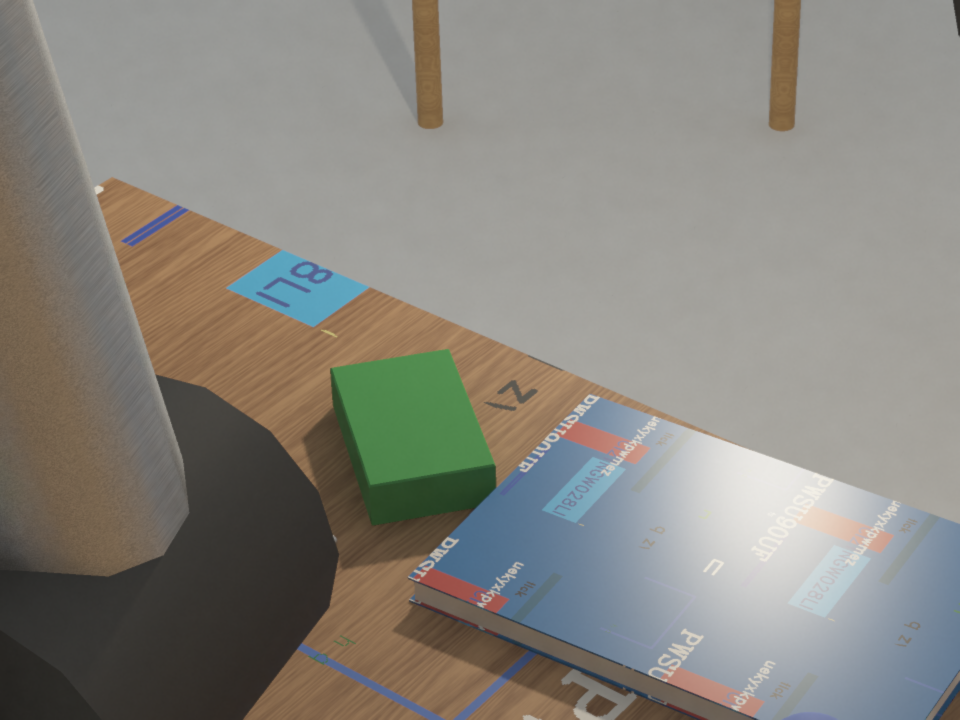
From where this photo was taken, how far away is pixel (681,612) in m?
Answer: 1.02 metres
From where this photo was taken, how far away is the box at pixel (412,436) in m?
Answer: 1.10 metres
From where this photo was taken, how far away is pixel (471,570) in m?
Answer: 1.04 metres
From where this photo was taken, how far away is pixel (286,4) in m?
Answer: 2.98 metres
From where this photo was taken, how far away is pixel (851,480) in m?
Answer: 2.23 metres
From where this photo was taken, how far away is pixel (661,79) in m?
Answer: 2.82 metres
